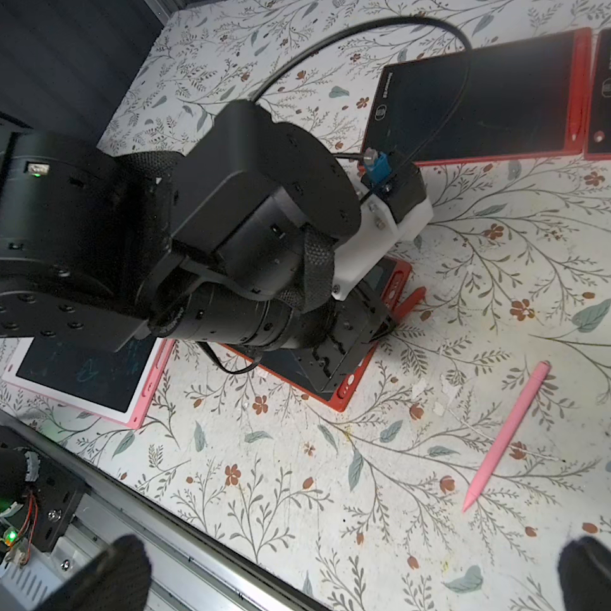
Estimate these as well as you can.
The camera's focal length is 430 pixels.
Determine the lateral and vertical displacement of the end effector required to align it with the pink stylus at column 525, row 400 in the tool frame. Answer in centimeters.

right by 12.1 centimetres, down by 10.6 centimetres

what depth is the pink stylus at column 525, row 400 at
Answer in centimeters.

31.9 centimetres

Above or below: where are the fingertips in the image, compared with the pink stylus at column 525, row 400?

below

